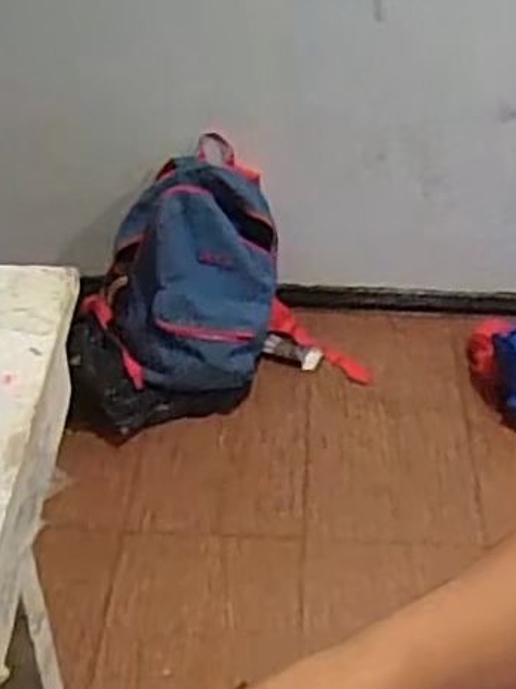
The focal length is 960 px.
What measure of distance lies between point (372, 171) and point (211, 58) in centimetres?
38.1

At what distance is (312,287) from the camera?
197.7 cm

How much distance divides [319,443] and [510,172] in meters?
0.608

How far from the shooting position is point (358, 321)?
1.969m

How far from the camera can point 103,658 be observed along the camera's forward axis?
1415 mm

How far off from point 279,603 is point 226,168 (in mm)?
771

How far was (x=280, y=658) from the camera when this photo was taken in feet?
4.816

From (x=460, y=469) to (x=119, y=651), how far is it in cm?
63.9

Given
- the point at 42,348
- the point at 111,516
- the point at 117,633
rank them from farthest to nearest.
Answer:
the point at 111,516 > the point at 117,633 > the point at 42,348

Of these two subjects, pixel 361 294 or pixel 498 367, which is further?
pixel 361 294

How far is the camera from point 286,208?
1.845 metres

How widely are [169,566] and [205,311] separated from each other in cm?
44.1

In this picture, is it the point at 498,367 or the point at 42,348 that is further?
the point at 498,367

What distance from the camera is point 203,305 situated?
1714mm

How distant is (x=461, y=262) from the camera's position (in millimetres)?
1893

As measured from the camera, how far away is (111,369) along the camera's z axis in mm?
1727

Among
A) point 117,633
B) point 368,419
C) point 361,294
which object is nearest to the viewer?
point 117,633

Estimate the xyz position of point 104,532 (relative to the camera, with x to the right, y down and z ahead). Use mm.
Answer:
(-245, 298, 1577)

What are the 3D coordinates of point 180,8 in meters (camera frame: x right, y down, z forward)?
(-0.115, -0.494, 1.375)

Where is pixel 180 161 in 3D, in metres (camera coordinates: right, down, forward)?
(-0.141, -0.332, 1.718)

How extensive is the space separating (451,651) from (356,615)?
1.212m

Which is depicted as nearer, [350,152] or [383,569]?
[383,569]

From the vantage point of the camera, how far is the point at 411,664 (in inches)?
12.55
